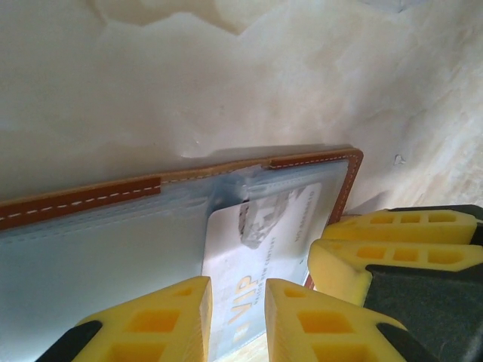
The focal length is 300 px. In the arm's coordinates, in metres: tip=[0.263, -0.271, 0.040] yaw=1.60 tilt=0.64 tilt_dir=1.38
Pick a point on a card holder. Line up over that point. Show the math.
Card holder: pixel (106, 244)
Where the gripper would land: (207, 254)
Gap right in the image ~ -0.029 m
Gap up in the image ~ 0.018 m
Image right, in the arm's axes = (cos(yaw), sin(yaw)) = (cos(1.60), sin(1.60)) = (-0.029, 1.000)
Image up, in the arm's axes = (-sin(yaw), cos(yaw)) = (-1.000, -0.029)
Move = gap right * image right + gap up * image up = -0.029 * (-0.029, 1.000) + 0.018 * (-1.000, -0.029) = (-0.017, -0.030) m
Goal = tip + move = (0.263, -0.271) + (-0.017, -0.030) = (0.246, -0.301) m
Length of the move = sqrt((-0.017)**2 + (-0.030)**2) = 0.034 m
Already lined up (within 0.02 m)? 0.034 >= 0.02, so no
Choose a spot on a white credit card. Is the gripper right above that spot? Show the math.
White credit card: pixel (257, 241)
Where the gripper would land: (207, 254)
Gap right in the image ~ 0.023 m
Gap up in the image ~ -0.005 m (measured in the arm's xy plane; from this camera angle, the point appears above the landing spot)
Image right, in the arm's axes = (cos(yaw), sin(yaw)) = (cos(1.60), sin(1.60)) = (-0.029, 1.000)
Image up, in the arm's axes = (-sin(yaw), cos(yaw)) = (-1.000, -0.029)
Move = gap right * image right + gap up * image up = 0.023 * (-0.029, 1.000) + (-0.005) * (-1.000, -0.029) = (0.004, 0.023) m
Goal = tip + move = (0.263, -0.271) + (0.004, 0.023) = (0.267, -0.248) m
Length of the move = sqrt(0.004**2 + 0.023**2) = 0.023 m
Lined up (within 0.02 m)? 0.023 >= 0.02, so no
